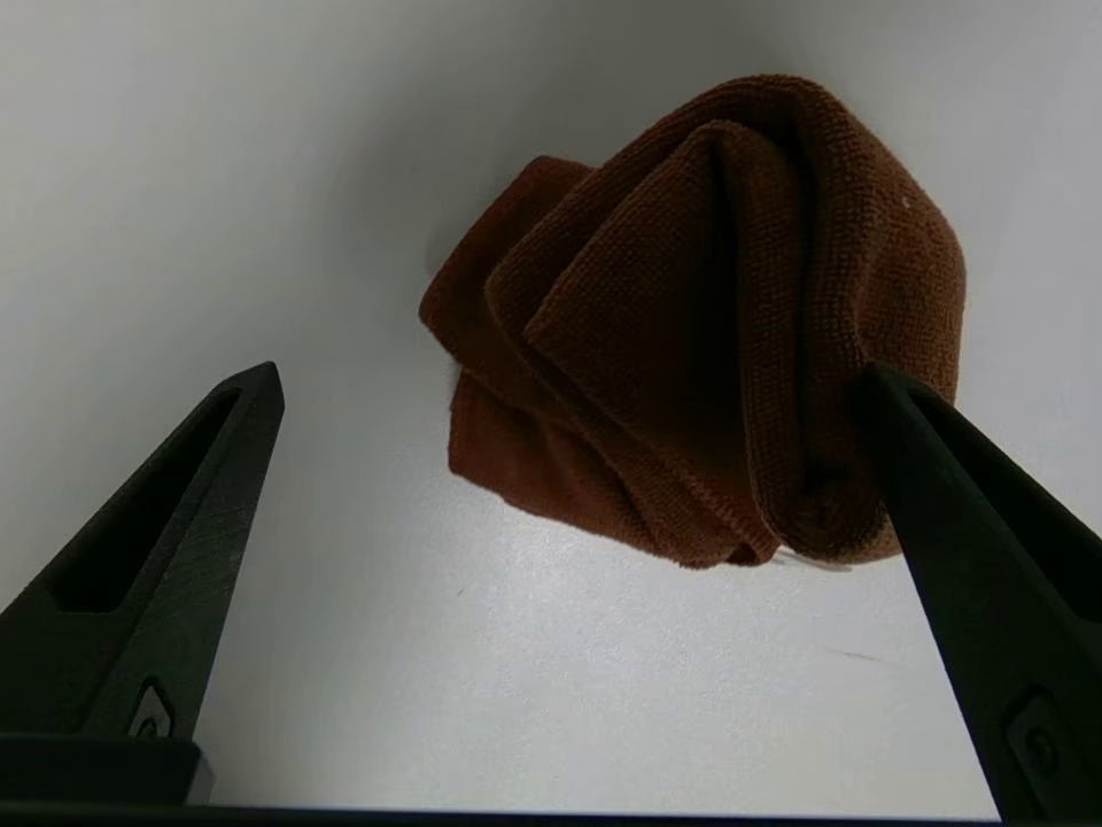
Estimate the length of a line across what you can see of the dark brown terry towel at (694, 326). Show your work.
Actual size ≈ 10.8 cm
Edges: (622, 540), (780, 77)
Size in the image = √((780 - 622)² + (540 - 77)²) = 489 px
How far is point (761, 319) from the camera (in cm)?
13.0
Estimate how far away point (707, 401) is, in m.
0.15
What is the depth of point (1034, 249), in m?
0.21
